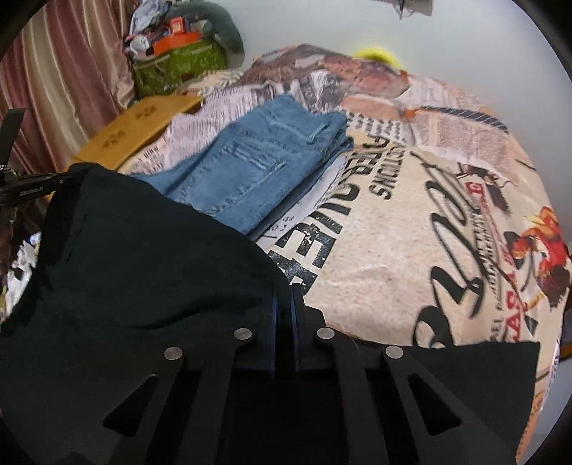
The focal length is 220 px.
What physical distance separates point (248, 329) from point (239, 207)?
0.533ft

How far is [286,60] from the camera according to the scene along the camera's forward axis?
391mm

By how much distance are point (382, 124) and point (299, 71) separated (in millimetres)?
212

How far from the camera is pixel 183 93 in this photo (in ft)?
1.98

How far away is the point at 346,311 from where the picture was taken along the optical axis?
14.3 cm

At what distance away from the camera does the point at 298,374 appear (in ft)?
0.20

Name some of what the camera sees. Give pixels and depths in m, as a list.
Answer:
- newspaper-print blanket [411, 250]: 0.151 m
- black pants [143, 258]: 0.142 m

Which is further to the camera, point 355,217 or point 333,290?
point 355,217

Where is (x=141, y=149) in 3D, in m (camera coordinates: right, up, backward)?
(-0.329, 0.209, -0.418)

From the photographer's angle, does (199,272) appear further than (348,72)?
No

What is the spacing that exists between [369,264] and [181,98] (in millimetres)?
679

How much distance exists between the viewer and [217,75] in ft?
2.21

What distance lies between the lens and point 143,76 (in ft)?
3.16

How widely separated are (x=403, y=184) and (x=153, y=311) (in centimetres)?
23.7

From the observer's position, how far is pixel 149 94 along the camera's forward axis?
1090mm

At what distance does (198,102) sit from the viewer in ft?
1.66

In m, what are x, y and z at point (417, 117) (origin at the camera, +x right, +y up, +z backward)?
(0.246, 0.215, -0.298)

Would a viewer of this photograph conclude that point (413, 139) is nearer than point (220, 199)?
No
